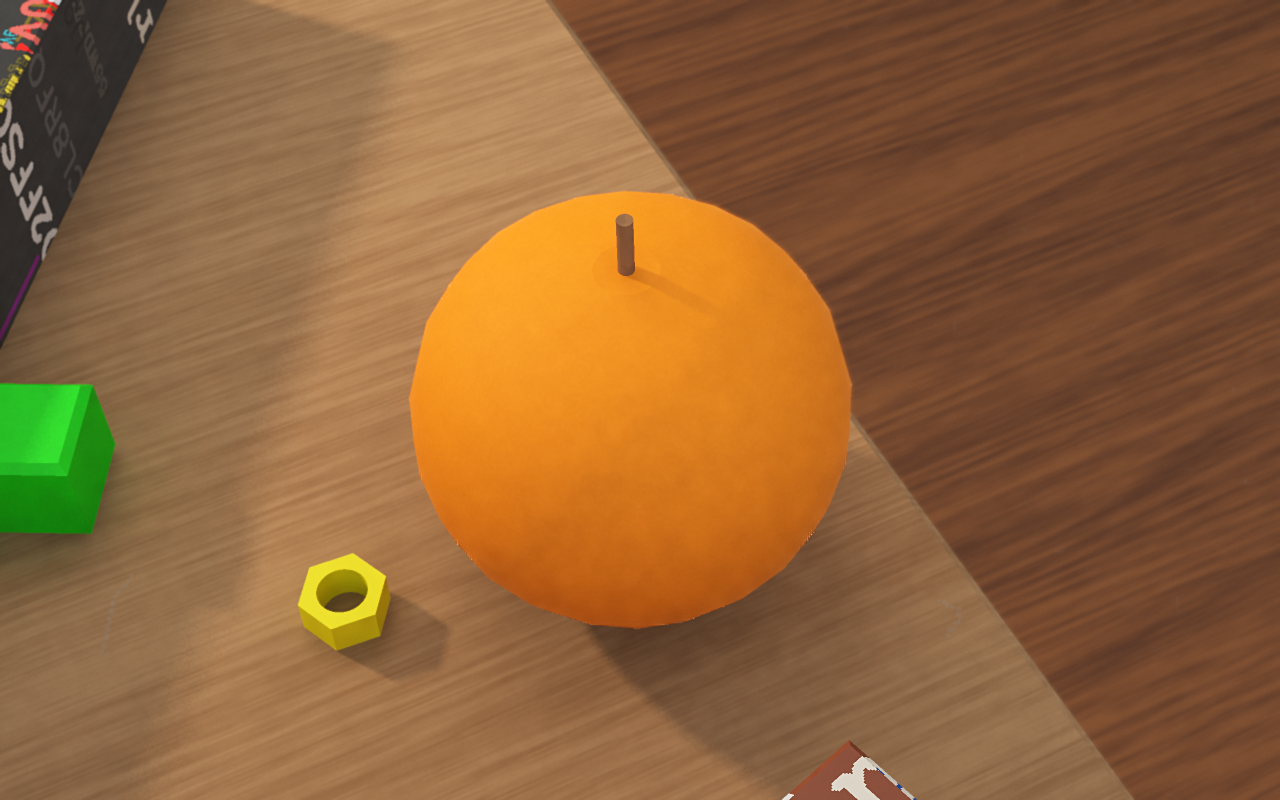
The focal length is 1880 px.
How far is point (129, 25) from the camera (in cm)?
39.1
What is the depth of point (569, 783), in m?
0.290
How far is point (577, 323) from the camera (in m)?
0.266
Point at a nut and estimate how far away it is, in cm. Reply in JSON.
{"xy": [335, 584], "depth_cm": 31.0}
